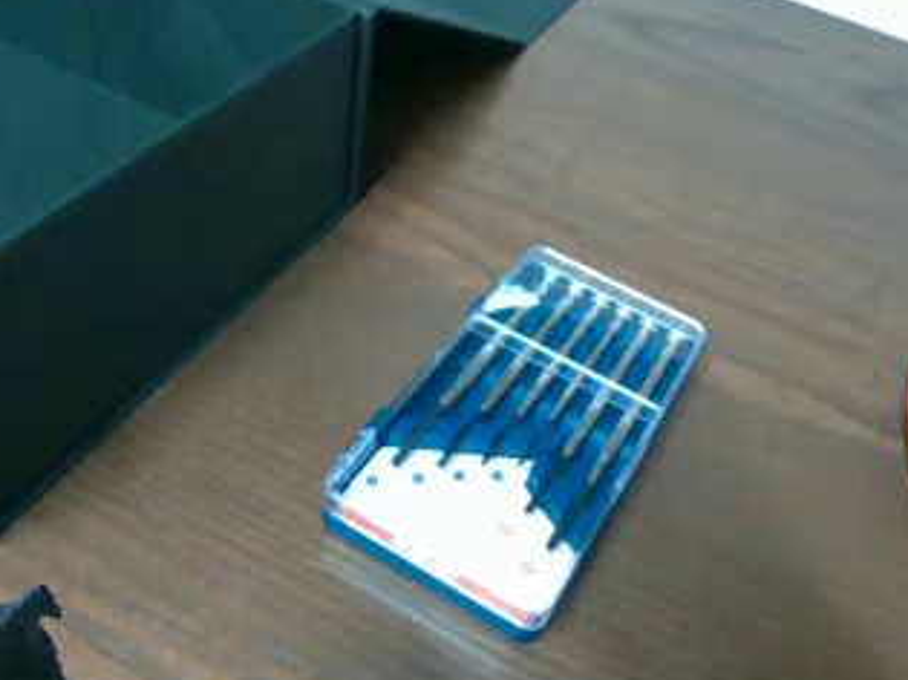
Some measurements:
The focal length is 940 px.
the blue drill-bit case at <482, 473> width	70mm
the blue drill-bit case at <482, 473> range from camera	274mm
